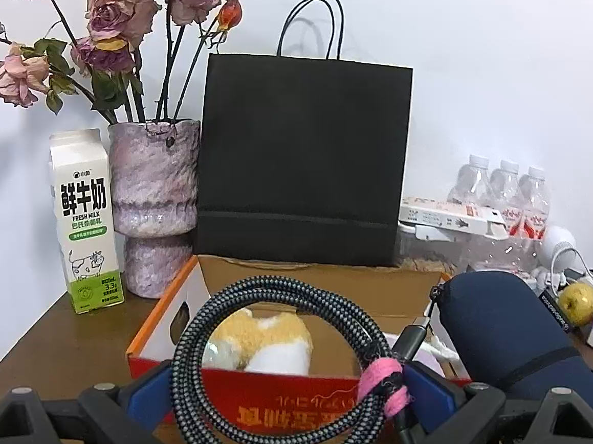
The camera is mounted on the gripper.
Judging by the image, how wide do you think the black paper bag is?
That'd be about 251mm.
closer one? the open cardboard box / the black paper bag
Looks like the open cardboard box.
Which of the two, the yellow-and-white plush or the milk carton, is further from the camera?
It's the milk carton.
